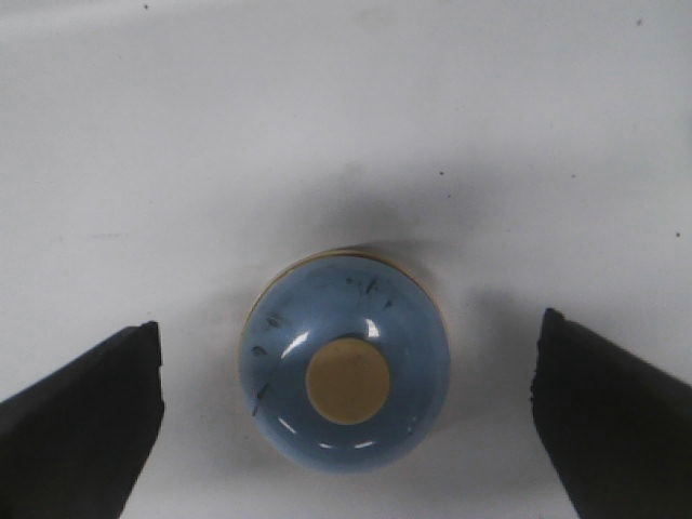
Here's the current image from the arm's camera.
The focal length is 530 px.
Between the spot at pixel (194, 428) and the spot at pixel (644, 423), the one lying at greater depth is the spot at pixel (194, 428).
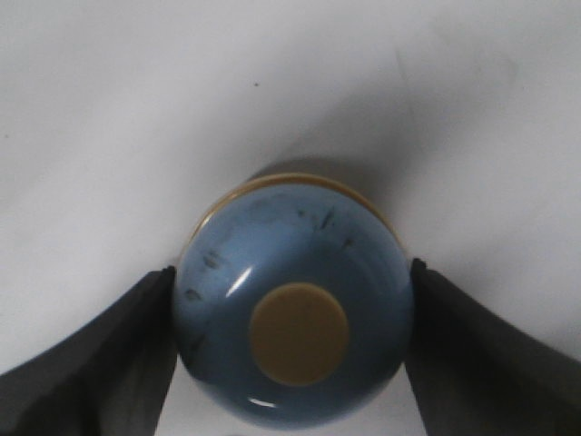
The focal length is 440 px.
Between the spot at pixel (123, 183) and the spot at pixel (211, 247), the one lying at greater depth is the spot at pixel (123, 183).
